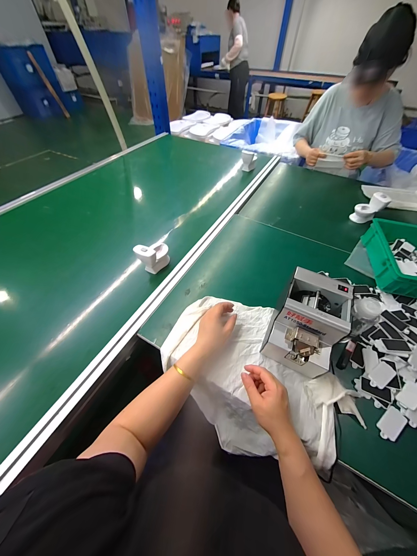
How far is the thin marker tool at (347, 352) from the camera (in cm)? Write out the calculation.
Edge pixels: (353, 340), (339, 369)
Actual size across the view ≈ 7.9 cm
Apparent size = sqrt((353 - 339)^2 + (369 - 340)^2) = 32 px
Focal length ≈ 190 px
Distance = focal length * actual size / apparent size = 190 * 7.9 / 32 = 46.9 cm
